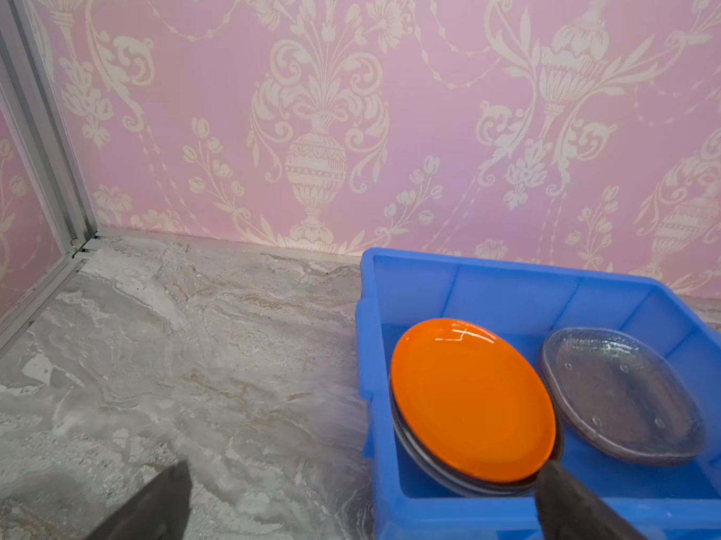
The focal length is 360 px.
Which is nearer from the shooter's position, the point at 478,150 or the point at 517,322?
the point at 517,322

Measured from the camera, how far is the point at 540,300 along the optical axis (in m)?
0.419

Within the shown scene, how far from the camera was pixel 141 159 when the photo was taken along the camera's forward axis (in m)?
0.470

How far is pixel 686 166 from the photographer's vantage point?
48.7 cm

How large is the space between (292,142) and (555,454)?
422mm

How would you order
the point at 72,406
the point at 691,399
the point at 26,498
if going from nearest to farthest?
1. the point at 26,498
2. the point at 72,406
3. the point at 691,399

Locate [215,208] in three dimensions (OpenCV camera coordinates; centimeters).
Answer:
(-20.6, -8.2, 51.3)

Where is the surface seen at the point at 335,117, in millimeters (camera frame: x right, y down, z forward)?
(-31, -175, 444)

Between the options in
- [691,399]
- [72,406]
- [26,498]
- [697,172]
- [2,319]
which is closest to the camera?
[26,498]

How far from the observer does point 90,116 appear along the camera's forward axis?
1.444 feet

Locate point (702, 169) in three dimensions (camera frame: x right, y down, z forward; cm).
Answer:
(47.0, -12.9, 49.0)

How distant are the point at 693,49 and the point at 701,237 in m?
0.286

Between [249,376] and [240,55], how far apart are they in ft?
1.077

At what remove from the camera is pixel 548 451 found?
28.9 cm

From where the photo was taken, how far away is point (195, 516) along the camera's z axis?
25.8 centimetres

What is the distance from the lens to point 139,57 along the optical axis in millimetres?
405

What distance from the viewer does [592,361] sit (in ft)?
1.314

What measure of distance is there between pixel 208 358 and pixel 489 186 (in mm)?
408

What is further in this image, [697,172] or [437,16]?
[697,172]

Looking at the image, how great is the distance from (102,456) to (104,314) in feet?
0.513

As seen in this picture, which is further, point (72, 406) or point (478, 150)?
point (478, 150)

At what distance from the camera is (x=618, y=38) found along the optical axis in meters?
0.399

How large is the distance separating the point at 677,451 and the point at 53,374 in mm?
575
